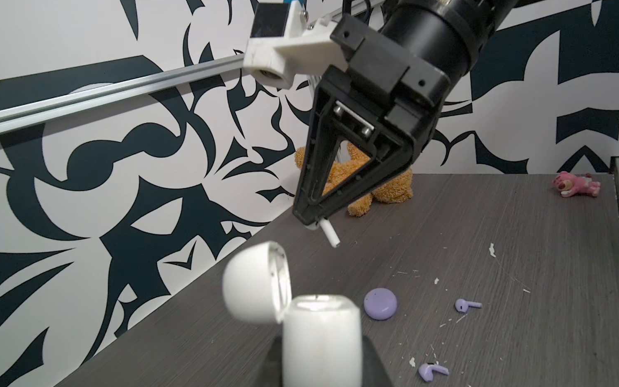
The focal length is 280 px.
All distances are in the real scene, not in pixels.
Any idea how far the spot at pixel 358,30 is from the spot at pixel 134,15?

0.653 m

What depth would a depth sensor at the camera report for the spot at pixel 488,102?

0.656 m

Identify the one closer to the camera: the spot at pixel 358,30 or the spot at pixel 89,281.

The spot at pixel 358,30

Say the depth of the spot at pixel 134,15.

0.592 m

depth of the spot at pixel 583,29

0.505 m

0.06 m — is the spot at pixel 439,94 closer than that to the camera? True or false?

False

I'd like to know the distance between the spot at pixel 583,29 and the spot at pixel 439,94.

0.643 m

Could you work out the distance between the spot at pixel 374,244 and the spot at pixel 488,102?

0.435 m

